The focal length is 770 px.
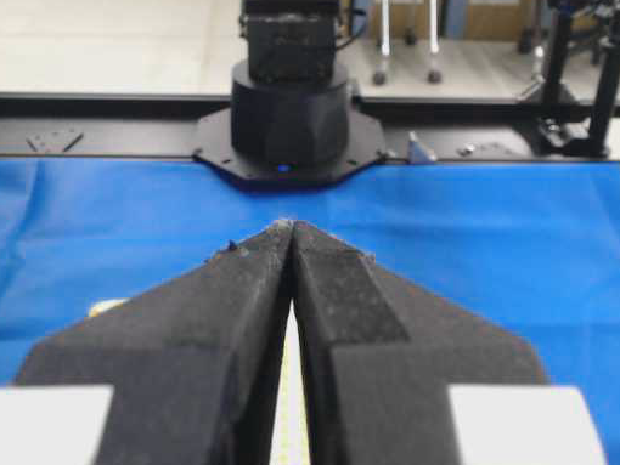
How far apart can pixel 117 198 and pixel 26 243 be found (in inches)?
3.91

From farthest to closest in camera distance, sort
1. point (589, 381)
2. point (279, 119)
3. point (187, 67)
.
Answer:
point (187, 67), point (279, 119), point (589, 381)

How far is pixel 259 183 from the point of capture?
732mm

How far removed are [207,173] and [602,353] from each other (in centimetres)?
40.1

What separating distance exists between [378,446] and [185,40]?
11.546 ft

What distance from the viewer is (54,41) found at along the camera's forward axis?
3386 millimetres

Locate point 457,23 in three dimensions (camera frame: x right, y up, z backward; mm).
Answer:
(661, 936, -3460)

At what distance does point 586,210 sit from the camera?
73.0 cm

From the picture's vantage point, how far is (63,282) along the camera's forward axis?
24.19 inches

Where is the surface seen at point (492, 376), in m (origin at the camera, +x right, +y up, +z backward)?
(0.018, -0.014, -0.077)

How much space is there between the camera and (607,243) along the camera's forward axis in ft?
2.247

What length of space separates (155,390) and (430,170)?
2.375 ft

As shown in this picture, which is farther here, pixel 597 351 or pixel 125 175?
pixel 125 175

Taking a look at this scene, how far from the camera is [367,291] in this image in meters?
0.103

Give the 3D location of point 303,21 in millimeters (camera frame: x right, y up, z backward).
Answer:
(-6, 180, -654)

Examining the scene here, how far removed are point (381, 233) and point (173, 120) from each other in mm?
318

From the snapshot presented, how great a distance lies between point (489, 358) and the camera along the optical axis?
3.13 inches

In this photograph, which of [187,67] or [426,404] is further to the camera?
[187,67]

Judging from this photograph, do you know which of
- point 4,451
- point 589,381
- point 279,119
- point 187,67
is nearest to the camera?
point 4,451

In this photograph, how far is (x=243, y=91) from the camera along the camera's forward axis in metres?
0.715

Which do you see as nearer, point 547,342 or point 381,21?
point 547,342

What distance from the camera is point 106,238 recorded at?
0.667 metres

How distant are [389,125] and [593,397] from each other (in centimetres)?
43.6
